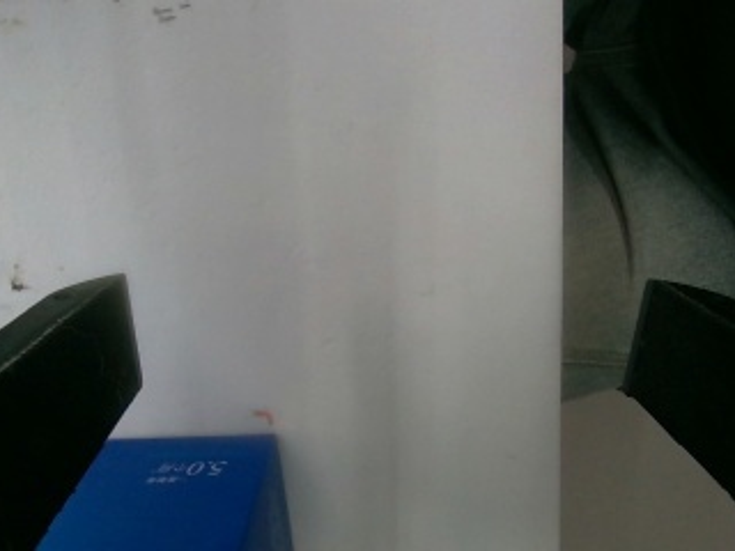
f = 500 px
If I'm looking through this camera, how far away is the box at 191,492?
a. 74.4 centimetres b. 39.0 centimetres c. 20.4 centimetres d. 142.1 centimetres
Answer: c.
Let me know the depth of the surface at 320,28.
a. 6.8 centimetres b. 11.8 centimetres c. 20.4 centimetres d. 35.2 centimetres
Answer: c.
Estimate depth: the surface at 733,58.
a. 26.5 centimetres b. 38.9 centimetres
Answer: a.
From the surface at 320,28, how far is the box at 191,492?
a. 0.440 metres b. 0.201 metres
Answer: b.
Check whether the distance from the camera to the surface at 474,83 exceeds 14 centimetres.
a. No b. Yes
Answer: b.
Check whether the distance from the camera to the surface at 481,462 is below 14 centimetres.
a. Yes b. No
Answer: b.
